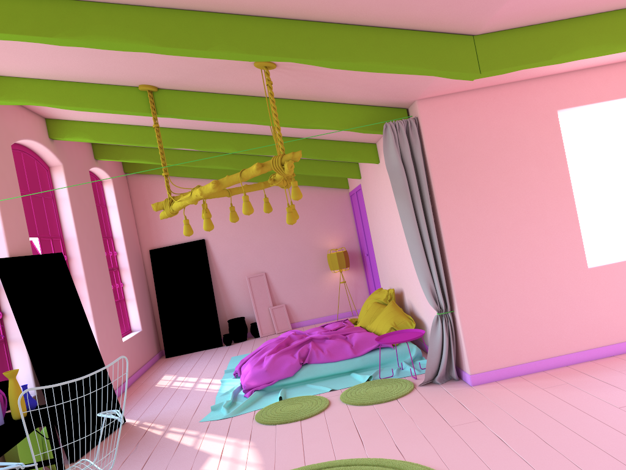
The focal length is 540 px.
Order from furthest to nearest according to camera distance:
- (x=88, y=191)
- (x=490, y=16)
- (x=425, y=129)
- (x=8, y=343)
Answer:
1. (x=88, y=191)
2. (x=8, y=343)
3. (x=425, y=129)
4. (x=490, y=16)

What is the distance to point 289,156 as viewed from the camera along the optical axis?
15.0 ft

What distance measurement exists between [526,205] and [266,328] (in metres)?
6.75

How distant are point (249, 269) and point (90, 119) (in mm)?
4872

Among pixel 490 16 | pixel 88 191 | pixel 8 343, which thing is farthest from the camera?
pixel 88 191

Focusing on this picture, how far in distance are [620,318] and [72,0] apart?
18.6ft

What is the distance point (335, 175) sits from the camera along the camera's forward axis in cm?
958

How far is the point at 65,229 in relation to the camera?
25.8ft

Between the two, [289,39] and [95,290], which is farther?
[95,290]

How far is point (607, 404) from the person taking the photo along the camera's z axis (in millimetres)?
4368

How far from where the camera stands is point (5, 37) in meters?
3.64

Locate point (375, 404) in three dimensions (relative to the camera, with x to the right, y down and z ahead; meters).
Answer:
(0.63, 1.65, 5.49)

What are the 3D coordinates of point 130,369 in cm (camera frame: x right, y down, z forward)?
(-305, 214, 905)

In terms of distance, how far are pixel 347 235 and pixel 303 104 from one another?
19.5 ft

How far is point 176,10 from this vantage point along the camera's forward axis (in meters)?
3.65

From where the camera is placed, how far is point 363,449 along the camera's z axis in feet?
14.5

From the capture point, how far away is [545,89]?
5527 millimetres

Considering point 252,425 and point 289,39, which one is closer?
point 289,39

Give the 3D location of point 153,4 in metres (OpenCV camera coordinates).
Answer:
(-1.06, -1.57, 3.61)

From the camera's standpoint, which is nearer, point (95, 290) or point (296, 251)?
point (95, 290)

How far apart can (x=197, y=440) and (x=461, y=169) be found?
3818 millimetres

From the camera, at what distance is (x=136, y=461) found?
5.22 meters

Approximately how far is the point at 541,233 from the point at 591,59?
1.72 metres
